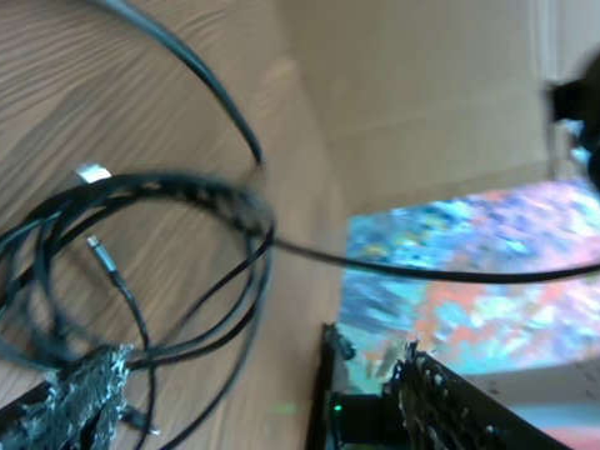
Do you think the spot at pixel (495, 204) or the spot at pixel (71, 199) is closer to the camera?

spot at pixel (71, 199)

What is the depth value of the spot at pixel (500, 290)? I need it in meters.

1.151

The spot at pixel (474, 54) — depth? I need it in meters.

0.785

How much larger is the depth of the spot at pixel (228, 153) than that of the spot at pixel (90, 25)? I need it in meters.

0.174

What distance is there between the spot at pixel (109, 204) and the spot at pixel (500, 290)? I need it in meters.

1.121

